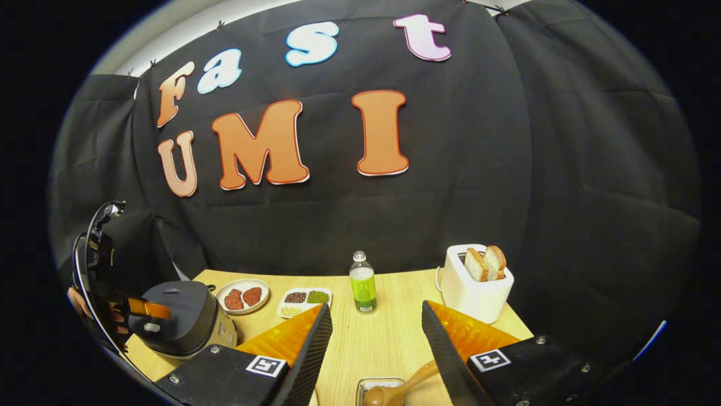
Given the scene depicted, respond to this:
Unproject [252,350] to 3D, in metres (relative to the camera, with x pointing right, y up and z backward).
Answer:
(-0.053, -0.079, -0.074)

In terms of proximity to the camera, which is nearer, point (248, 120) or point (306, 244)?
point (248, 120)

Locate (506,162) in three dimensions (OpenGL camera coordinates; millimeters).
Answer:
(531, 173, -677)

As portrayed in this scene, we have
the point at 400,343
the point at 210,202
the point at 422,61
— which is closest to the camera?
the point at 400,343

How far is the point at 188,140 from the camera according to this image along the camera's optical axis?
65.3cm

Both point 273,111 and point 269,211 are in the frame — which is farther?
point 269,211

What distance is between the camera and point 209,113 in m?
0.62

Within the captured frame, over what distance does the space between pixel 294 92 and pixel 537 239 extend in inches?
41.92

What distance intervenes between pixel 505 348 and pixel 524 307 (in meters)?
0.94

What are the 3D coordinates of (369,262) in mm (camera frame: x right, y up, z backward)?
(33, -248, -794)

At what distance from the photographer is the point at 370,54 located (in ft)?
2.02

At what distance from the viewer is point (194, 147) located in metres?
0.66

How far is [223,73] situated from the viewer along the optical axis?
0.58 m

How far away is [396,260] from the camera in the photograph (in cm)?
78.6

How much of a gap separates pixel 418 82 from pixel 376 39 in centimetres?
25.9

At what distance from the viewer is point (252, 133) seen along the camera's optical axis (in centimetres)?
66.5

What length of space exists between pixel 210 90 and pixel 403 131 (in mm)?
758

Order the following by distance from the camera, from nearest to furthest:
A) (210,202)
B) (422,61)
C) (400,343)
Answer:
(400,343) < (422,61) < (210,202)

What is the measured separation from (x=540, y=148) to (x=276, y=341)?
94.1cm

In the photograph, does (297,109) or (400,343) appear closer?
(400,343)

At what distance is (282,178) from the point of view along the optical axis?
2.368 feet

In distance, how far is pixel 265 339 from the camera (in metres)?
0.09

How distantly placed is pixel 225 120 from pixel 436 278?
96.2 centimetres
